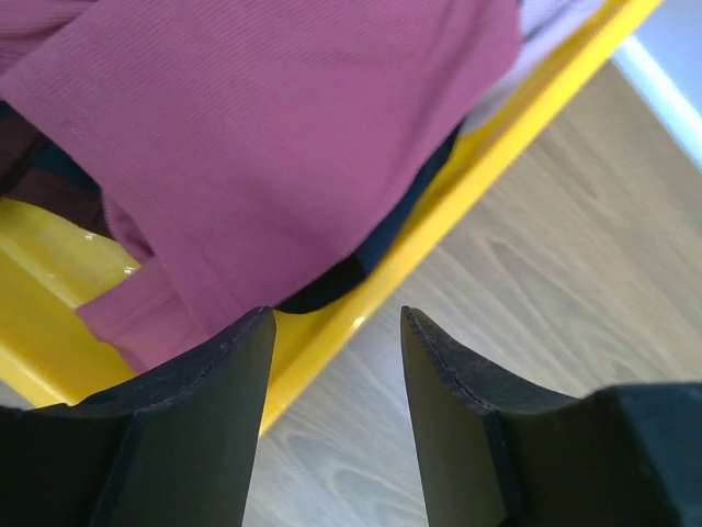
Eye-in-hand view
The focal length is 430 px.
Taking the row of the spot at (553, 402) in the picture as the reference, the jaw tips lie above it.
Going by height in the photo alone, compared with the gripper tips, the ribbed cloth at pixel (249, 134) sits higher.
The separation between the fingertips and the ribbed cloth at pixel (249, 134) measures 0.080 meters.
